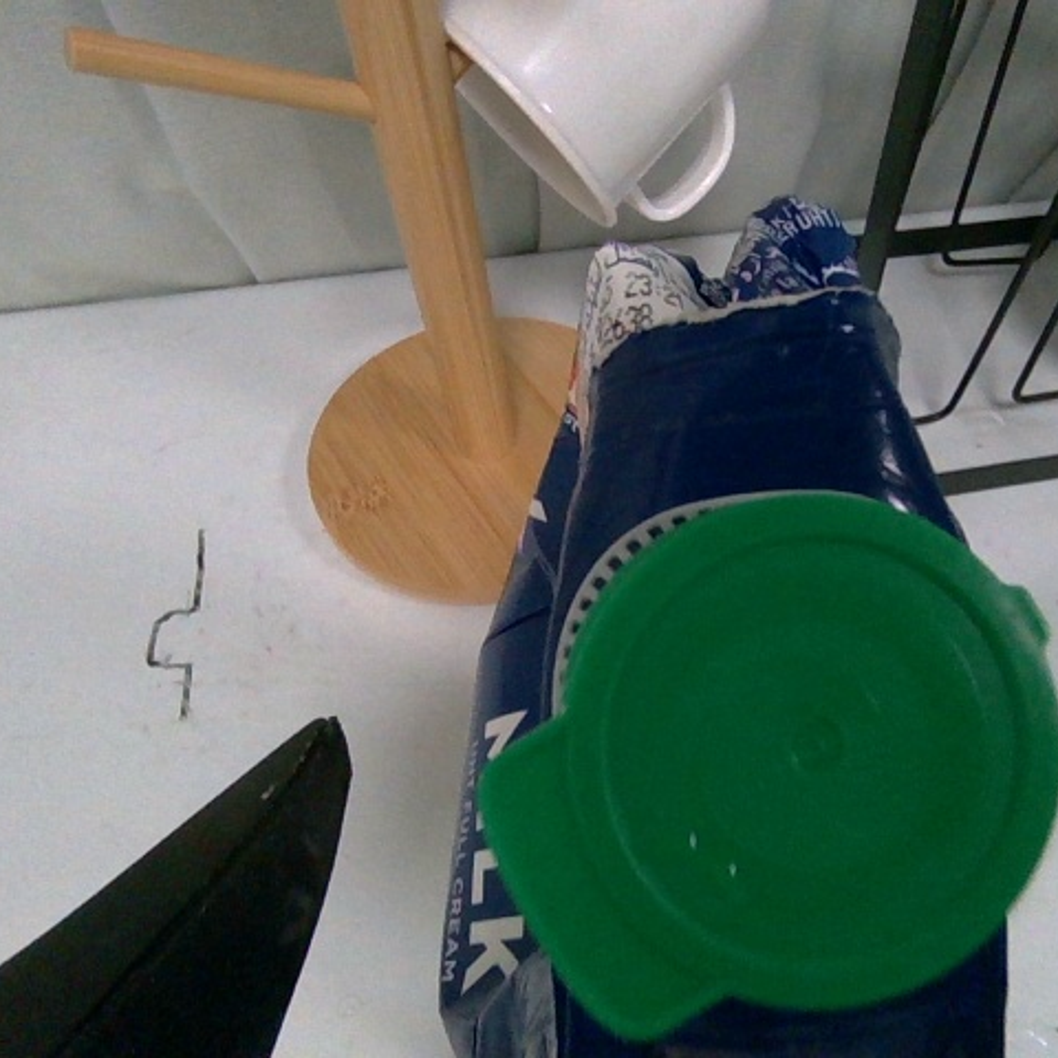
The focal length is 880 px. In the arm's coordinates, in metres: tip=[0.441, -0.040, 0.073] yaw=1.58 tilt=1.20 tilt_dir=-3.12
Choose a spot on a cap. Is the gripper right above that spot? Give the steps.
Cap: at (787, 761)
Spot straight below the gripper: (650, 1006)
Offset right in the image ≈ 0.002 m
Offset up in the image ≈ -0.024 m, ignoring height (the point only appears above the landing spot because of the viewpoint)
Image right, in the arm's axes = (cos(yaw), sin(yaw)) = (cos(1.58), sin(1.58)) = (-0.009, 1.000)
Image up, in the arm's axes = (-sin(yaw), cos(yaw)) = (-1.000, -0.009)
Move = offset right × image right + offset up × image up = 0.002 × (-0.009, 1.000) + (-0.024) × (-1.000, -0.009) = (0.024, 0.002) m
New position = tip + move = (0.441, -0.040) + (0.024, 0.002) = (0.465, -0.038) m
Distance to move = √(0.024² + 0.002²) = 0.024 m
Lined up (within 0.02 m)? 0.024 ≥ 0.02, so no
